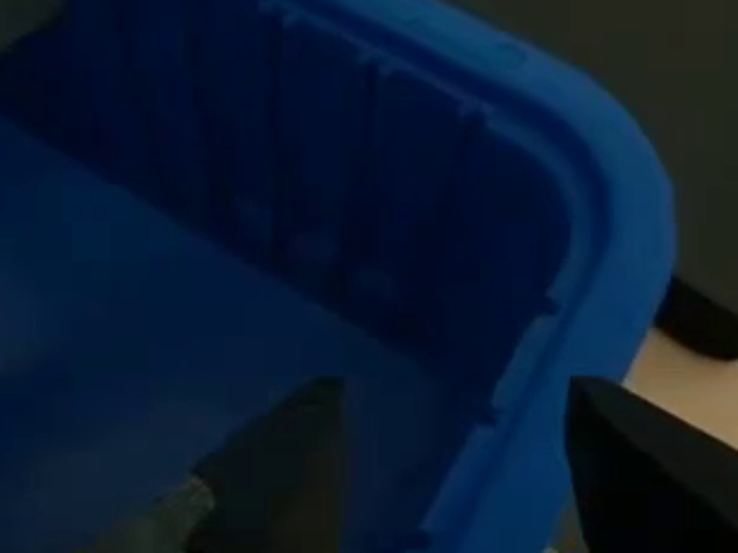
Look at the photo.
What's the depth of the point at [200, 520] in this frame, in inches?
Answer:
2.6 in
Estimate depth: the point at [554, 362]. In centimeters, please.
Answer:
18.1 cm
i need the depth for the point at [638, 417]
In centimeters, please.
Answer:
8.9 cm
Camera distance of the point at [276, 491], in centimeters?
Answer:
7.3 cm
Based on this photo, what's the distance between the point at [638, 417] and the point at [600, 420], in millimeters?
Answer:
4 mm
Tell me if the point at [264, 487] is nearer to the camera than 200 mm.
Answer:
yes
